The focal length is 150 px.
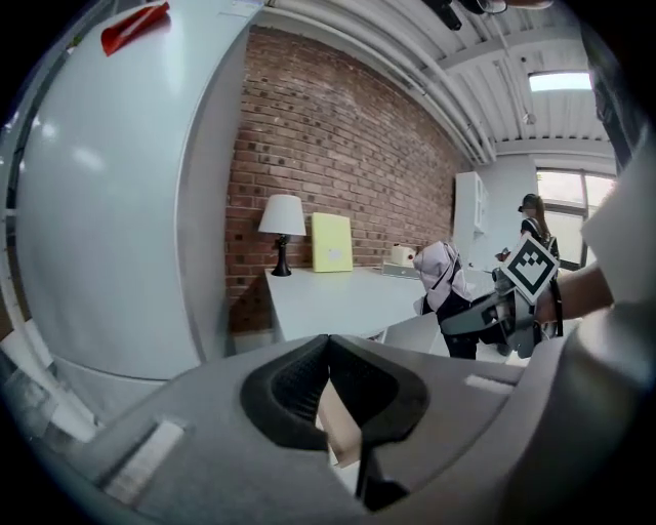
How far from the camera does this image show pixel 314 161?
0.803 meters

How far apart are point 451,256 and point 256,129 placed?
98.2 centimetres

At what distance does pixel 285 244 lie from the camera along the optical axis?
71.7 cm

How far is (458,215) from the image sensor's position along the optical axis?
4.970 ft

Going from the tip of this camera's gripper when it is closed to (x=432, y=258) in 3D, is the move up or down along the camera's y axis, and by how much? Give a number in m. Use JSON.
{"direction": "up", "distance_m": 0.056}

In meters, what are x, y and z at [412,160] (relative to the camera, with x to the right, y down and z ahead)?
(0.767, -0.913, 1.165)

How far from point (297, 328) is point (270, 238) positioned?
1.895 feet

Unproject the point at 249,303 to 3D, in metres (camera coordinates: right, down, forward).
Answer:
(-0.440, 0.238, 0.795)

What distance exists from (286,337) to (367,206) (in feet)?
3.209

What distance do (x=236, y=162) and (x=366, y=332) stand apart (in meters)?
0.903

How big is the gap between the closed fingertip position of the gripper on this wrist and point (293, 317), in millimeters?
302

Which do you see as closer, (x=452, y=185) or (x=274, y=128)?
(x=274, y=128)

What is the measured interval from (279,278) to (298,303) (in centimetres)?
24.4

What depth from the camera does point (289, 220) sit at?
2.027 feet

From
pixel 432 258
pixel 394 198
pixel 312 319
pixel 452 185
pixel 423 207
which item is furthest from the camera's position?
pixel 452 185

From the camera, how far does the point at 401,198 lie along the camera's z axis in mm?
1168

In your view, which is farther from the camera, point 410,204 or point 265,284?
point 410,204

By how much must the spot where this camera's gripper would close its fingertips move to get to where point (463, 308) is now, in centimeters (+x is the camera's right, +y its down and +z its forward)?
(21.6, 2.6, 9.2)

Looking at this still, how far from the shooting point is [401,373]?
56 mm

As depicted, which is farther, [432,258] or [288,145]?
[288,145]

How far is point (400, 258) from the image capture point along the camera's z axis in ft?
2.862

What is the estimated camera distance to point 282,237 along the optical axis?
27.54 inches

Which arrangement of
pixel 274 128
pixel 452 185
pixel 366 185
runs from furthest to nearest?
pixel 452 185 > pixel 366 185 > pixel 274 128

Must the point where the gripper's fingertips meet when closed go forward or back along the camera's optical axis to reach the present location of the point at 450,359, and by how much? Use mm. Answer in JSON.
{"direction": "back", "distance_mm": 52}

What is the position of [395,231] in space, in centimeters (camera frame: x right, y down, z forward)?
(54.7, -24.0, 119.9)

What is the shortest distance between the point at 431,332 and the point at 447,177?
6.009 ft

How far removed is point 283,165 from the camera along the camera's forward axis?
73.4 cm
